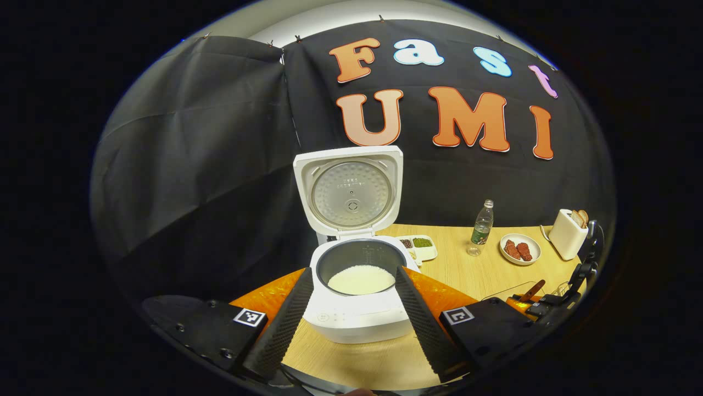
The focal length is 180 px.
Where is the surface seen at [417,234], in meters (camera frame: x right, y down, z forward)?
(0.289, 0.165, 0.714)

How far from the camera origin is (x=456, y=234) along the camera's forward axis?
0.654 m

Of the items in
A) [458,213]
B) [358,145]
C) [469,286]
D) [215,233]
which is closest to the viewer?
[469,286]

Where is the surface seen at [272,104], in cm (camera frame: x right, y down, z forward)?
(-41.1, -57.1, 72.7)

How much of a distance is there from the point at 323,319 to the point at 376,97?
0.898m

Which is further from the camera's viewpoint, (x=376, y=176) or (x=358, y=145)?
(x=358, y=145)

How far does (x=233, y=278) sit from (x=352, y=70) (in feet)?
3.994

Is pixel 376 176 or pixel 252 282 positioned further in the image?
pixel 252 282

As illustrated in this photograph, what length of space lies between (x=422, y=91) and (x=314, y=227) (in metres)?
0.745

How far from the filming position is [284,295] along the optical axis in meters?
0.097

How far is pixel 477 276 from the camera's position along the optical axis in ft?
1.287

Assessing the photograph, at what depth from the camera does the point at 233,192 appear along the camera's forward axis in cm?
56.5

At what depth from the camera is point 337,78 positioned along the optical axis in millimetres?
711

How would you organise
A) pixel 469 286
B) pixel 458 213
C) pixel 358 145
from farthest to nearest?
pixel 358 145, pixel 458 213, pixel 469 286

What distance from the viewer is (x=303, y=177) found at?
0.378m

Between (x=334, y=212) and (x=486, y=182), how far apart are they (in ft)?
2.167

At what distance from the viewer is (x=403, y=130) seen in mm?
699

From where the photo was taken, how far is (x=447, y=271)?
1.495 feet

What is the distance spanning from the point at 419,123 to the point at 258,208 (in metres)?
0.818

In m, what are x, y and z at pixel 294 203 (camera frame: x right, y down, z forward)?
(-0.311, 0.017, 0.934)

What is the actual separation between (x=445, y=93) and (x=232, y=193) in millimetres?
975

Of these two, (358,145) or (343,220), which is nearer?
(343,220)

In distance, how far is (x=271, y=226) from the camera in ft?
2.535
